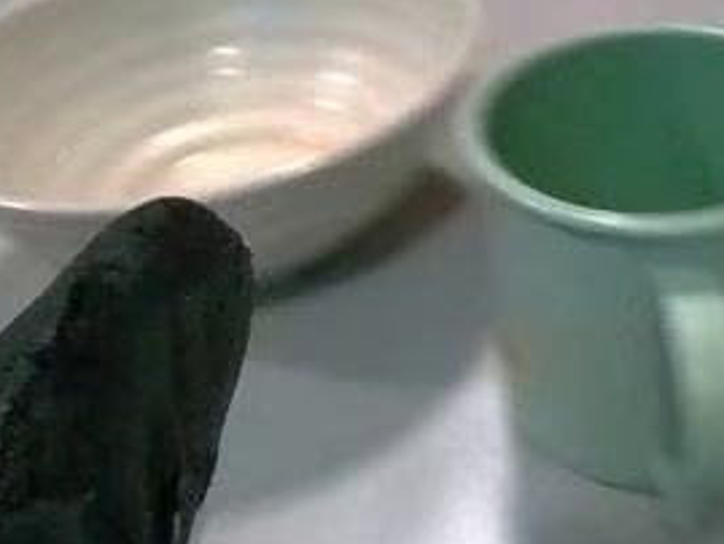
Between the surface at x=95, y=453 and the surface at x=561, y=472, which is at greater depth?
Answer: The surface at x=561, y=472
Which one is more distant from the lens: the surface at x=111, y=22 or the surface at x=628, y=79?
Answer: The surface at x=111, y=22
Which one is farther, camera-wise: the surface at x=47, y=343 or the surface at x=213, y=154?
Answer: The surface at x=213, y=154
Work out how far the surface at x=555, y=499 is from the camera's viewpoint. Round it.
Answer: 0.25 meters
